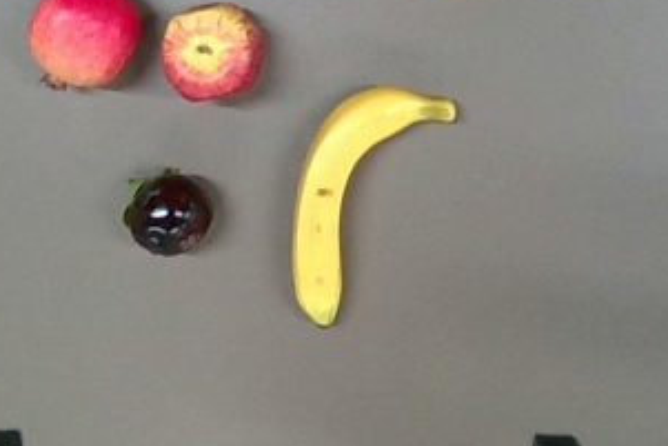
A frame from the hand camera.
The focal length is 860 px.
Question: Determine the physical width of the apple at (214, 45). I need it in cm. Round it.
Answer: Roughly 7cm

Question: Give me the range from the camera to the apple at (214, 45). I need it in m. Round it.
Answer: Roughly 0.58m

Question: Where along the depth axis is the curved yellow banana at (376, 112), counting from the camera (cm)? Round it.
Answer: Roughly 61cm

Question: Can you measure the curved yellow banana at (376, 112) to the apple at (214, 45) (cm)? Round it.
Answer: Roughly 12cm

